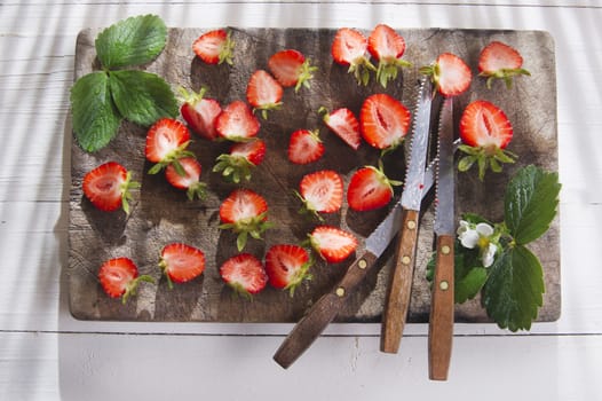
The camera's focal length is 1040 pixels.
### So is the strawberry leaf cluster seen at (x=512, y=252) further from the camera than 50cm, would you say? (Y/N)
Y.

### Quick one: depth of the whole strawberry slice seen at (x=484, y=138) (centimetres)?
Roughly 77.5cm.

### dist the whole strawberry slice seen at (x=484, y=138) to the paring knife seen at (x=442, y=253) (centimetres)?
It's about 9.6cm.

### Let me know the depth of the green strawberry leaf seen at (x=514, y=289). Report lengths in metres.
Somewhere near 0.767m.

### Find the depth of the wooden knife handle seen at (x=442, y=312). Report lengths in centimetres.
Maybe 74.4cm.

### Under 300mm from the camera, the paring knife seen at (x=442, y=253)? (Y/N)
N.

